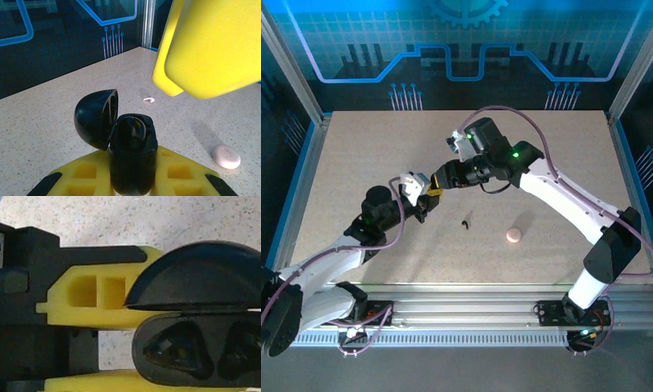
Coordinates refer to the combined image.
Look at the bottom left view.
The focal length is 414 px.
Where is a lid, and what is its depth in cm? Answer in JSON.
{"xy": [214, 273], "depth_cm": 10.2}
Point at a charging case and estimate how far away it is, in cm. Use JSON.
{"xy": [221, 354], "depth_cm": 11.3}
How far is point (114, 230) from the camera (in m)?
0.45
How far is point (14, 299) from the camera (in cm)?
14.1
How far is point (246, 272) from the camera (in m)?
0.10
